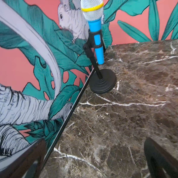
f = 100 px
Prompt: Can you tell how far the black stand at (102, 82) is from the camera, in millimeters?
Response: 375

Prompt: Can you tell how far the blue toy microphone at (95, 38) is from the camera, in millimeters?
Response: 260

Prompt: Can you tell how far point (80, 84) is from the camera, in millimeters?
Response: 480

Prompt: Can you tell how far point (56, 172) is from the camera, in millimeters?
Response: 285

